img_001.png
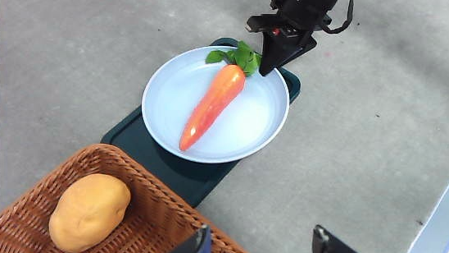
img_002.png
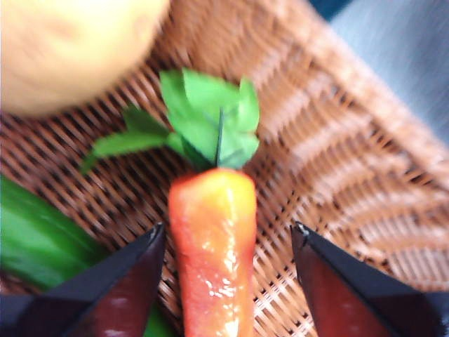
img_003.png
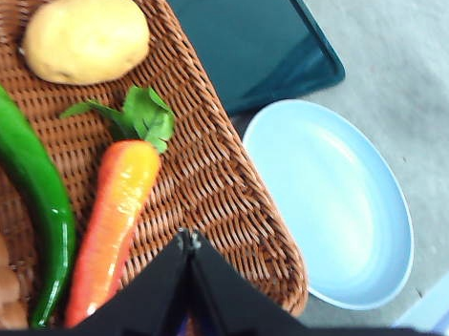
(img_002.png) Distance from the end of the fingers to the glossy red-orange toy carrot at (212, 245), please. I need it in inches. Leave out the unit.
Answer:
0.4
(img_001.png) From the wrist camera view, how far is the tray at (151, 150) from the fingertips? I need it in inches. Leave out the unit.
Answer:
15.8
